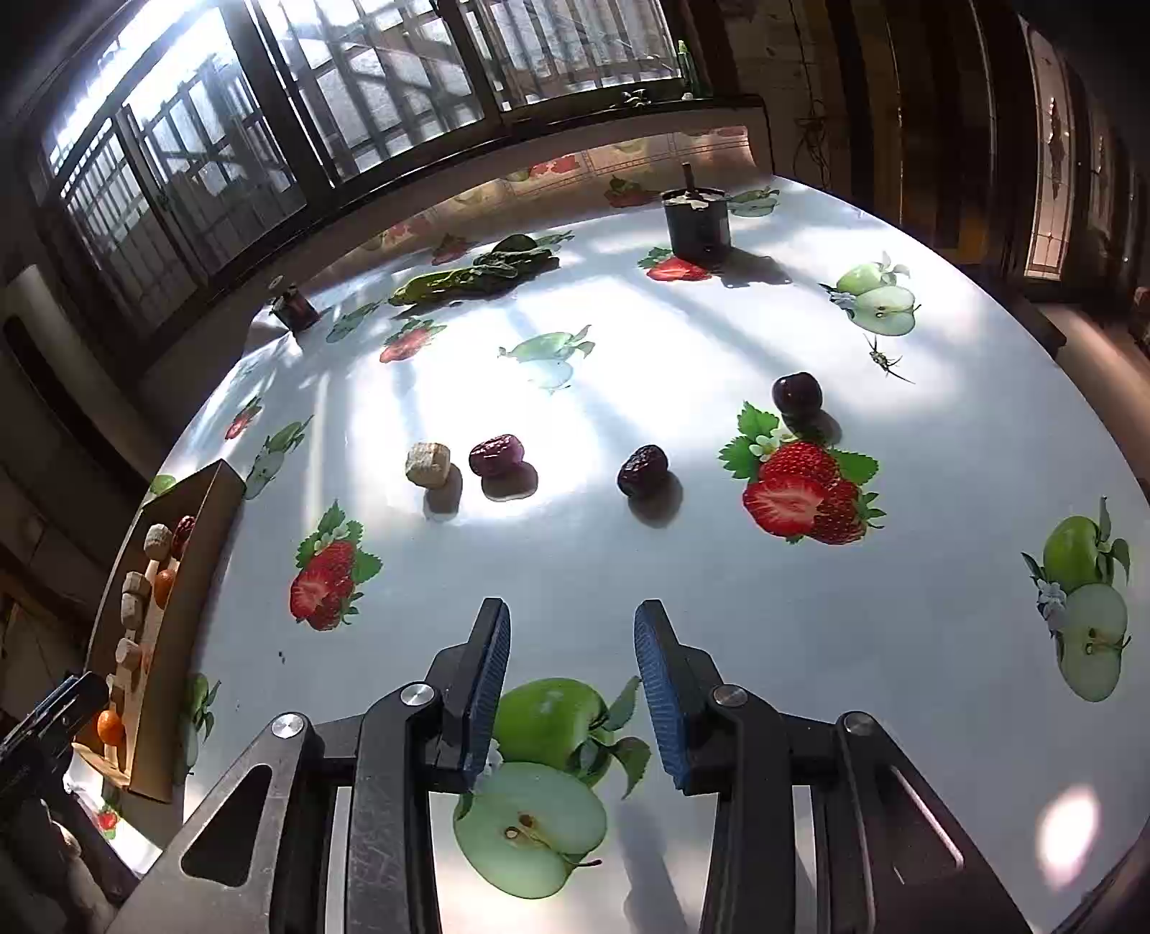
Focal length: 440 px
Can you work out the 3D position of the dark wrinkled date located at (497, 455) relative to the camera? Please use x forward, y left, z up and give the numbers in centimeters.
[23.4, 3.8, 2.2]

